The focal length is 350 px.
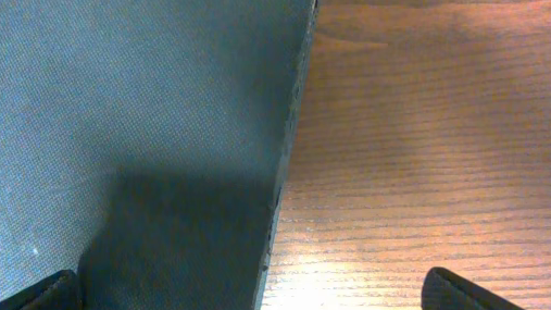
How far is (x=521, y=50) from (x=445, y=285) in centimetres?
15.8

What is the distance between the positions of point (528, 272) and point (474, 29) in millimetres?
123

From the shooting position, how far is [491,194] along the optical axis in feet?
0.594

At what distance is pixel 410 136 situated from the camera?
0.607 feet

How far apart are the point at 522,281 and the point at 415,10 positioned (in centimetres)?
14.4

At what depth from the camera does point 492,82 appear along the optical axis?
188mm

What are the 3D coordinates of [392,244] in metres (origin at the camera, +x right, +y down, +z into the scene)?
(0.058, 0.044, 0.178)

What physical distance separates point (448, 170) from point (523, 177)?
3.5 cm

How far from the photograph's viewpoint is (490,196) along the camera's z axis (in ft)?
0.593

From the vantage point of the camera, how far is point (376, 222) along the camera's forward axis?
18.0cm

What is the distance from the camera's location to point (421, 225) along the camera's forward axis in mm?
179

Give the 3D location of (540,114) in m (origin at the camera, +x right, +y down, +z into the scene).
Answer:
(0.131, -0.020, 0.186)

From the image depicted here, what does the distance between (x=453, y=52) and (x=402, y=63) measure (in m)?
0.026

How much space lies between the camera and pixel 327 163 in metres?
0.184

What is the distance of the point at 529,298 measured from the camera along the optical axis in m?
0.174

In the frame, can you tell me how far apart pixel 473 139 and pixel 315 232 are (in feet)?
0.299

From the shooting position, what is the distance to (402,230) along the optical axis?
0.588 feet

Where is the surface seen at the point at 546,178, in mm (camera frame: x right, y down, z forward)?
(131, 12, 182)
